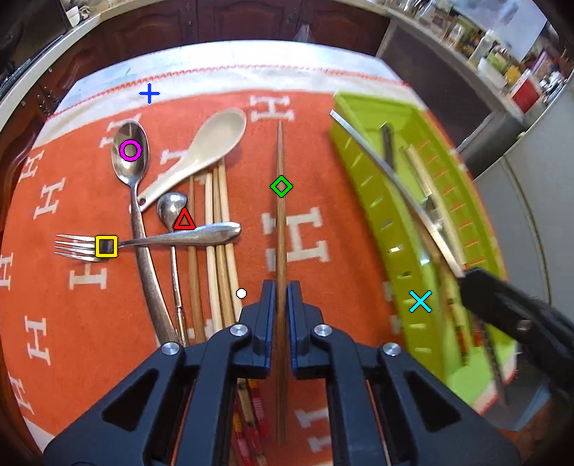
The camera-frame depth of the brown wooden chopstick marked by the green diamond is 15.8 cm.
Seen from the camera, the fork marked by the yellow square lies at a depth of 13.5 cm.
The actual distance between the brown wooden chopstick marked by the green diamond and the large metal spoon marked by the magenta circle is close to 14.0 cm.
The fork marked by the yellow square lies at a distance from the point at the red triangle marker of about 7.3 cm.
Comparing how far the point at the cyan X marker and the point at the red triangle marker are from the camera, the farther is the point at the red triangle marker.
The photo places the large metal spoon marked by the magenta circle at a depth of 15.2 cm.
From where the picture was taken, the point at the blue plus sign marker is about 20.5 cm away.
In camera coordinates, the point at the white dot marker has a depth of 14.6 cm.
